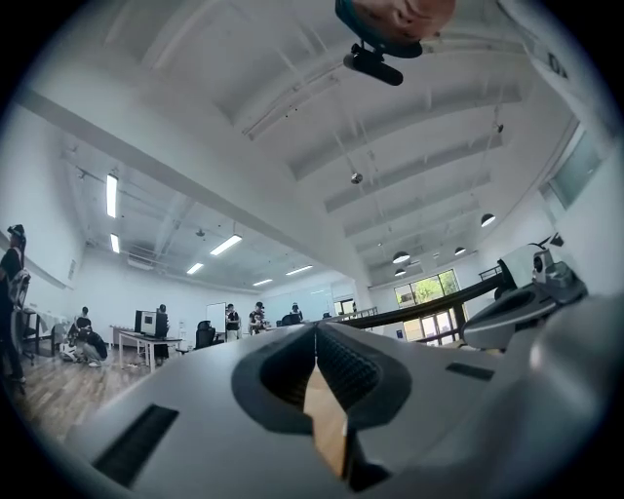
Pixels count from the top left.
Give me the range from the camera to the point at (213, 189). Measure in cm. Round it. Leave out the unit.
110
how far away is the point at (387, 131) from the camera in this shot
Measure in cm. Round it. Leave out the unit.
200
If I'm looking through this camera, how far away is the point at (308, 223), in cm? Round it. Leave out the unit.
267
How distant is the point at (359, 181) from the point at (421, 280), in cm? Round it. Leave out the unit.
542
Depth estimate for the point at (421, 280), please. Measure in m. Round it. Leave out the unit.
5.20
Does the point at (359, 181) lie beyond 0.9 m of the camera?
Yes.
